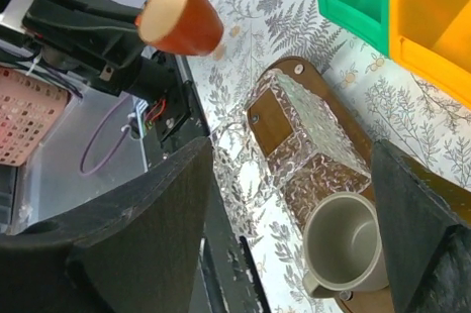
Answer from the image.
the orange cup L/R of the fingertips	left
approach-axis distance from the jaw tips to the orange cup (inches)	7.2
